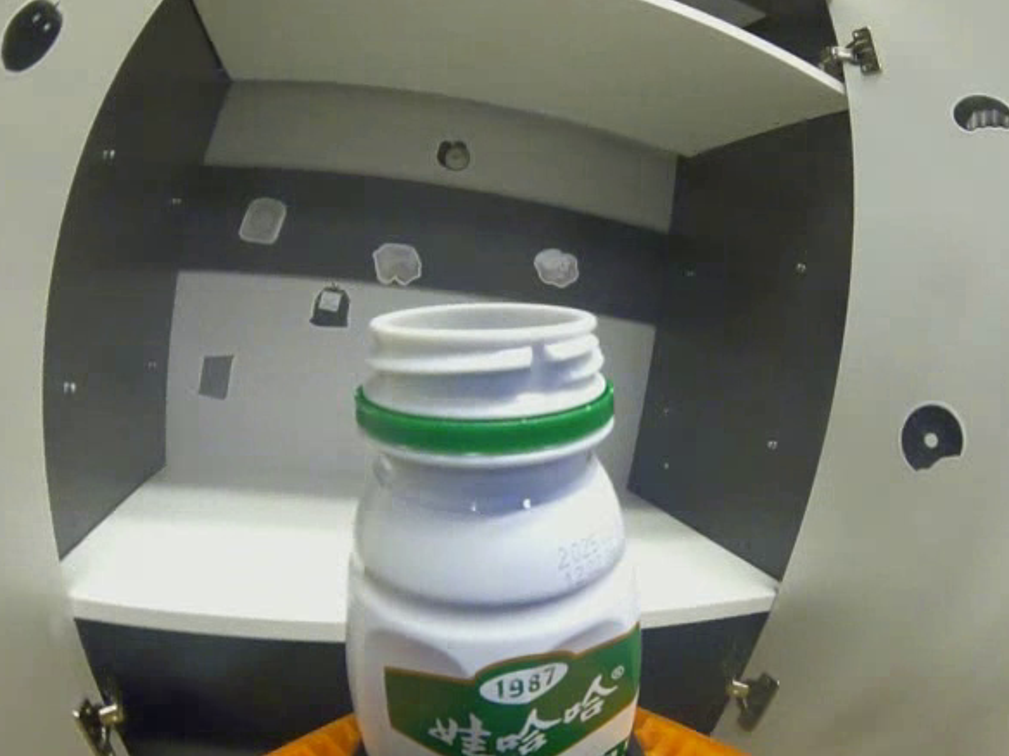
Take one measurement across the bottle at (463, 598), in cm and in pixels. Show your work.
Real size: about 4.2 cm
Edges: (349, 598), (636, 598)
Apparent size = 636 - 349 = 287 px
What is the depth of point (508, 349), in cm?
6.4
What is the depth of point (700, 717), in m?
0.395
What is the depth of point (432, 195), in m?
0.474
